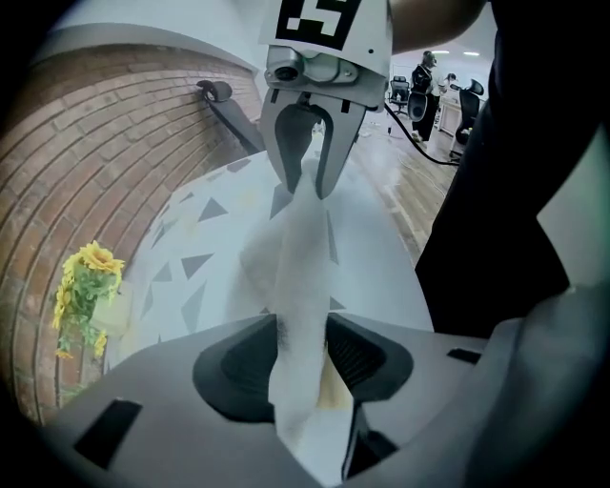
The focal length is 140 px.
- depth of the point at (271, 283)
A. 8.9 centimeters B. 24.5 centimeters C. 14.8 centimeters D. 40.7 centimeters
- C. 14.8 centimeters
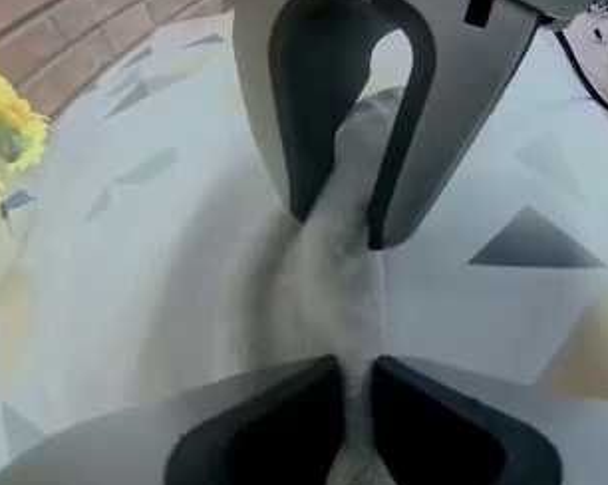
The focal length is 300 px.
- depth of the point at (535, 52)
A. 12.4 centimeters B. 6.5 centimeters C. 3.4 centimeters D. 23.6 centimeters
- D. 23.6 centimeters
